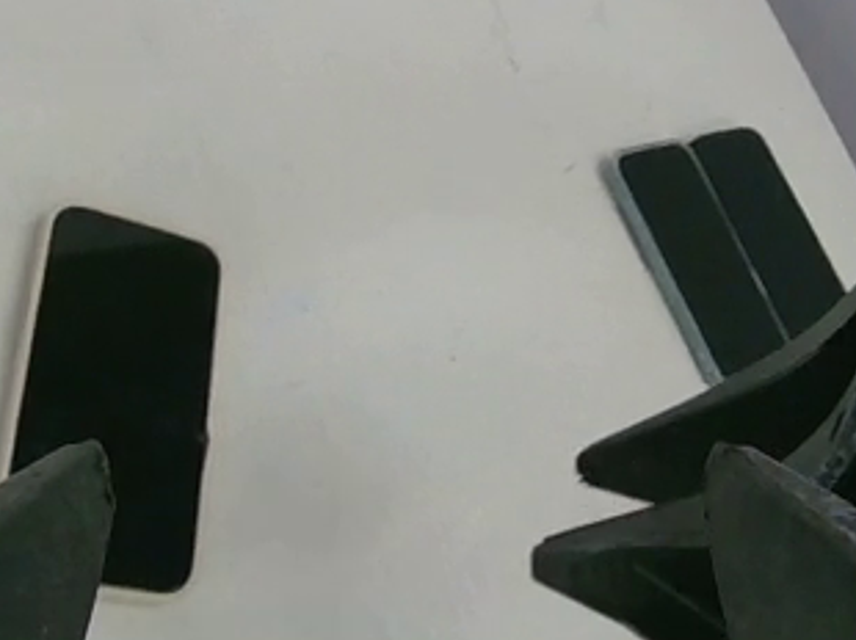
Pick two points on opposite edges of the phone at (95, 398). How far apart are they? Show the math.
Real span ≈ 7.2 cm
Opposite edges: (14, 390), (206, 411)
Span in the image = √((206 − 14)² + (411 − 390)²) = 193 px
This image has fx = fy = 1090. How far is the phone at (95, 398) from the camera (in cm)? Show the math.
Depth = focal length × real span ÷ span in the image = 1090 × 7.2 ÷ 193 = 40.7 cm
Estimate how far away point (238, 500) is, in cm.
42.2
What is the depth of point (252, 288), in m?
0.464
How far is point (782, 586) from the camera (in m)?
0.120
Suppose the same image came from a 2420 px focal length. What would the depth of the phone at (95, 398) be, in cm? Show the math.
Depth = focal length × real span ÷ span in the image = 2420 × 7.2 ÷ 193 = 90.3 cm
